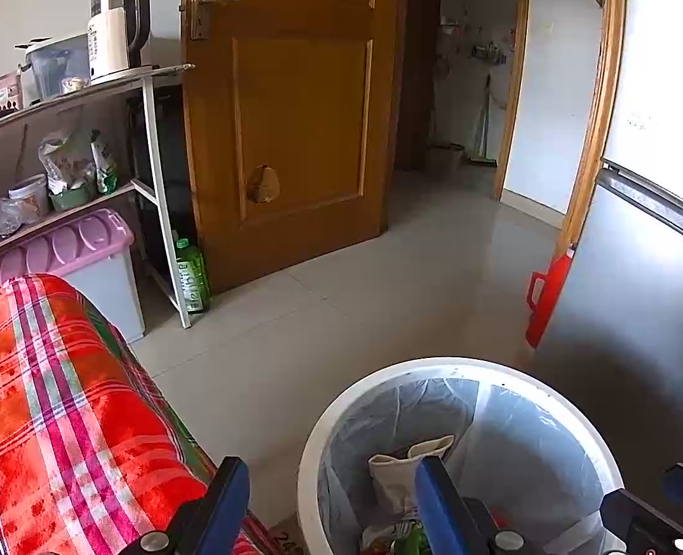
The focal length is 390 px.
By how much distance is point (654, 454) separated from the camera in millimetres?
443

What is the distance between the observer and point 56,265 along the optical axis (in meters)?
0.781

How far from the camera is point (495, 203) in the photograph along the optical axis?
2329 mm

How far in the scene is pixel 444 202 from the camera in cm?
219.6

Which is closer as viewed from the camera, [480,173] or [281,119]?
[281,119]

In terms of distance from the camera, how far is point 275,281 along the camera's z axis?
51.77 inches

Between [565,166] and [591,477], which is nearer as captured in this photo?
[591,477]

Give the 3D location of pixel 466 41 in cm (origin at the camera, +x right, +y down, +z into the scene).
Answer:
(105.2, -211.2, 283.0)

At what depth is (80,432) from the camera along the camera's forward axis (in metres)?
0.180

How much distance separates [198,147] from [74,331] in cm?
86.1

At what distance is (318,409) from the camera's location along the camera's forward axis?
857 mm

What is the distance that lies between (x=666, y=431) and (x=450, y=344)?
0.699m

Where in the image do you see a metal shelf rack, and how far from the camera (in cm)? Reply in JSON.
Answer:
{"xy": [155, 143], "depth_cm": 81.3}

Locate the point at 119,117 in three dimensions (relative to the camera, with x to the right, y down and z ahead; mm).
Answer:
(-699, -559, 1050)

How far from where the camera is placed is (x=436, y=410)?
0.328 meters

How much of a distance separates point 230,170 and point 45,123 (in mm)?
658

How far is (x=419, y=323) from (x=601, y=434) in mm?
678

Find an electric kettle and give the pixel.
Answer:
[117, 30]
